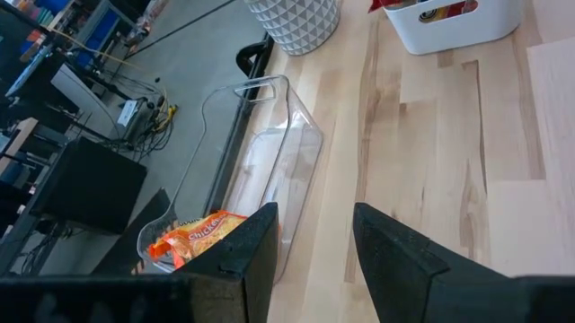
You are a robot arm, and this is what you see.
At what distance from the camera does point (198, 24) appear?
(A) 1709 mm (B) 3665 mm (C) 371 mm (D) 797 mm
(B) 3665 mm

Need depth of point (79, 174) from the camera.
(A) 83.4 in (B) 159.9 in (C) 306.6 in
(A) 83.4 in

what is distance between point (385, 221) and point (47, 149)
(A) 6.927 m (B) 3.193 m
(B) 3.193 m

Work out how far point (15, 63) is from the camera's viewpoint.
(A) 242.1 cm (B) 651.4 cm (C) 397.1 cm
(A) 242.1 cm

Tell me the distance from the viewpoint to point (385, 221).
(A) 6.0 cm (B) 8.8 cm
(B) 8.8 cm

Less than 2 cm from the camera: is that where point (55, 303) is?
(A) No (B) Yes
(A) No

